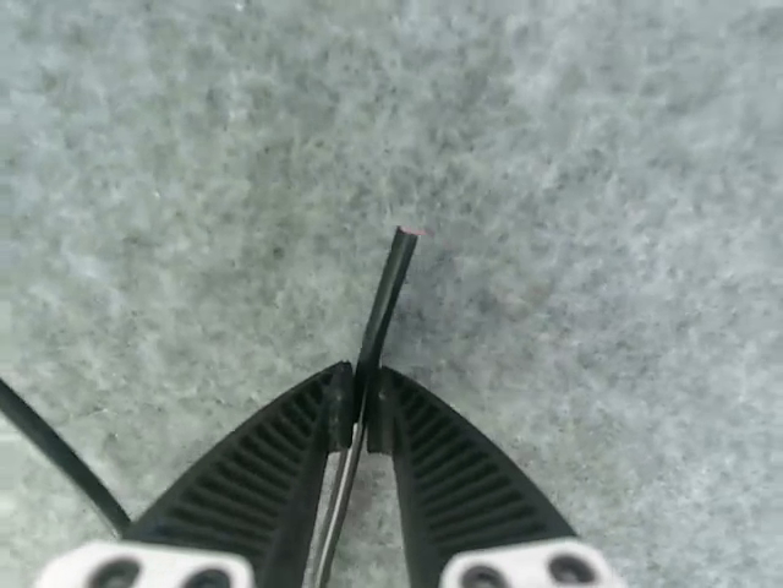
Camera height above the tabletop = 11 cm
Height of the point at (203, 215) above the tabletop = 0 cm
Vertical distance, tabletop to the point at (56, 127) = 0 cm
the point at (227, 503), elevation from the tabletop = 4 cm
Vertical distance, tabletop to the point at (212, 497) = 4 cm
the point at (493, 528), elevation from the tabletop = 4 cm
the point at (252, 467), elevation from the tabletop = 3 cm
